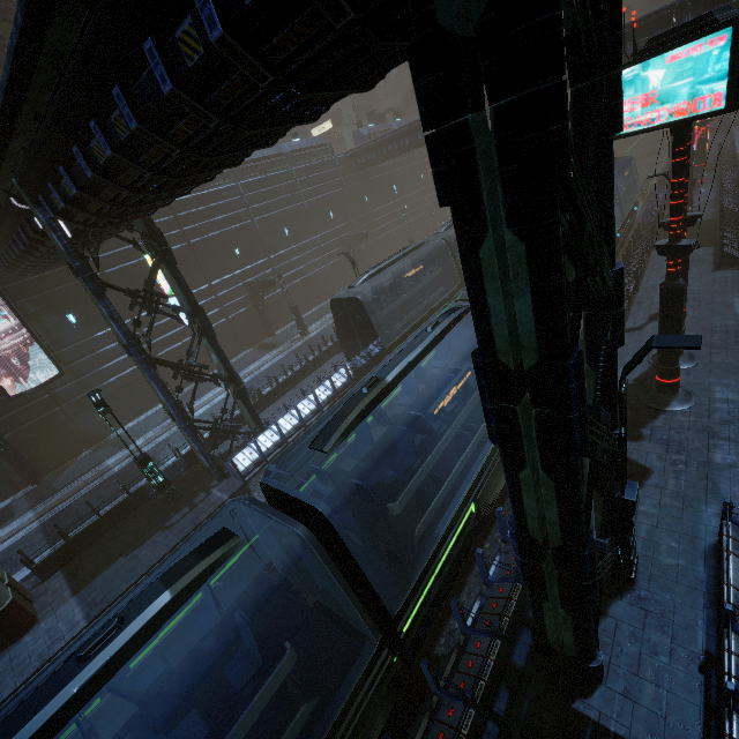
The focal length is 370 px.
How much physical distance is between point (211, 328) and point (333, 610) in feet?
37.3

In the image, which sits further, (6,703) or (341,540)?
(6,703)

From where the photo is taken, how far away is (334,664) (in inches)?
273

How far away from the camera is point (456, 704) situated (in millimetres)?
6512

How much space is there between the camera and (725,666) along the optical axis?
227 inches

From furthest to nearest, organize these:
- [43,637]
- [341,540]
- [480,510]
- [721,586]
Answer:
[43,637] > [480,510] > [721,586] > [341,540]

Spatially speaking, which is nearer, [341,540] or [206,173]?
[341,540]

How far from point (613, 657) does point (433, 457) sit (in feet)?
15.7

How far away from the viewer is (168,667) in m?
5.56

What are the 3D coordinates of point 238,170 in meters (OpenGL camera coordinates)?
(-10.51, 15.98, -29.64)

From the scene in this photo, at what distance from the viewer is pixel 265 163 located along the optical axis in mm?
31688

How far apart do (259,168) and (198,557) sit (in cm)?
3306

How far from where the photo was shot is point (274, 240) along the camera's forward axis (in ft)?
106

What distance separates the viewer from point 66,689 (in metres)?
4.05

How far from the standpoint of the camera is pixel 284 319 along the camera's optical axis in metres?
33.6

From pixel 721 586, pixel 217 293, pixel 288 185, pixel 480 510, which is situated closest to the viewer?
pixel 721 586

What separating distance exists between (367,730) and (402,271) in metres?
18.3

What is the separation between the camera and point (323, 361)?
23.1 meters

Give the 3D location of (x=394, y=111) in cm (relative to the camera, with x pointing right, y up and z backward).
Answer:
(328, 3411, -4884)

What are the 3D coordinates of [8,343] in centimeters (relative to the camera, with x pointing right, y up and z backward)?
(-1987, 143, -2034)

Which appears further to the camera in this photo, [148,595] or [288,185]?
[288,185]

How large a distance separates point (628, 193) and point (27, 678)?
130 feet

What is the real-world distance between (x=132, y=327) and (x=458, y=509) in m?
24.6
